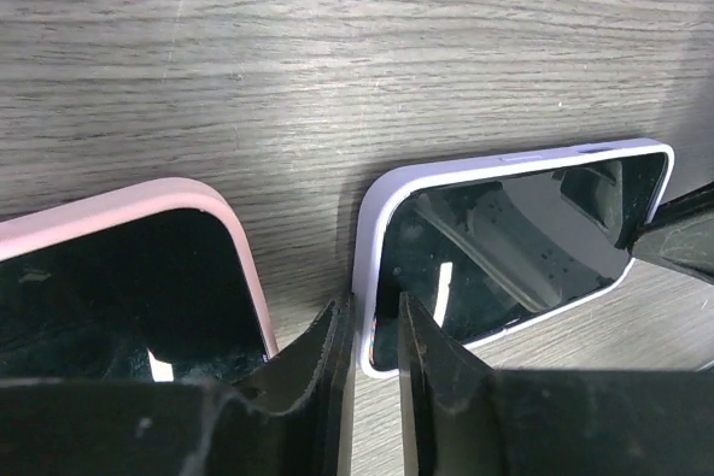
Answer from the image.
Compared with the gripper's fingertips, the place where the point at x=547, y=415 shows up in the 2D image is lower.
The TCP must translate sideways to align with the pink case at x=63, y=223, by 5.8 centimetres left.
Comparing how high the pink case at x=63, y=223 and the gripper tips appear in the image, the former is higher.
